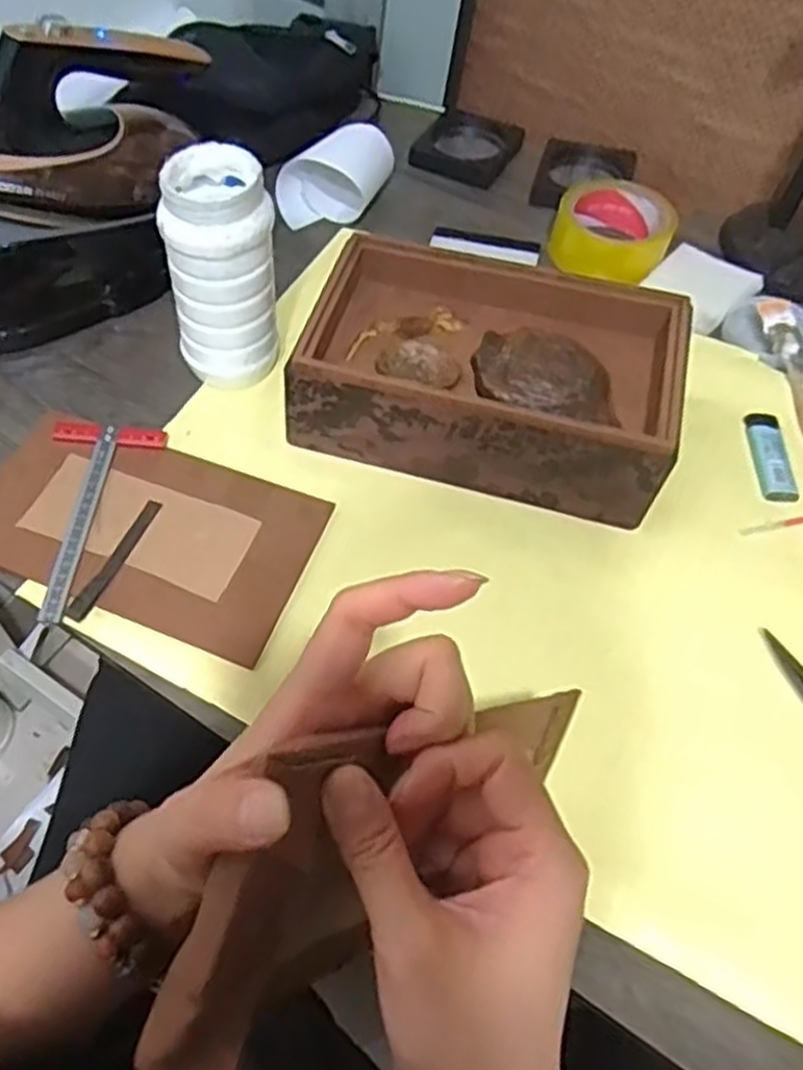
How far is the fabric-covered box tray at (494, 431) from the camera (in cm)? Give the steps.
Edges: (300, 336), (681, 429)
Physical span: about 29.2 cm
Span in pixels = sqrt((681 - 300)^2 + (429 - 336)^2) = 392 px
Focal length: about 810 px
Depth = focal length * physical span / span in pixels = 810 * 29.2 / 392 = 60.3 cm
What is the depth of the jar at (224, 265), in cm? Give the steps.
Edges: (202, 143), (244, 388)
Physical span: about 18.4 cm
Span in pixels = sqrt((244 - 202)^2 + (388 - 143)^2) = 249 px
Depth = focal length * physical span / span in pixels = 810 * 18.4 / 249 = 59.9 cm
